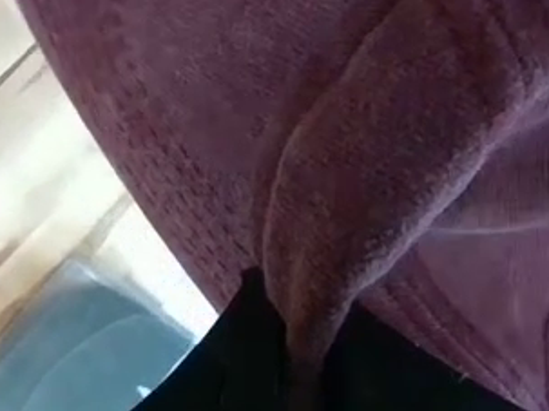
Input: What's the camera depth reading for the surface at (343, 294)?
a: 42 mm
b: 174 mm
c: 354 mm
d: 86 mm
Output: d: 86 mm
Input: Distance of the surface at (336, 321) from the lens?
a: 43 mm
b: 83 mm
Output: b: 83 mm
Input: Is it the surface at (40, 359) or the surface at (252, 66) that's closer to the camera?
a: the surface at (40, 359)
b: the surface at (252, 66)
Output: b: the surface at (252, 66)
Input: Is the camera more than 60 mm away from the surface at (216, 227)?
a: Yes
b: No
Output: a: Yes
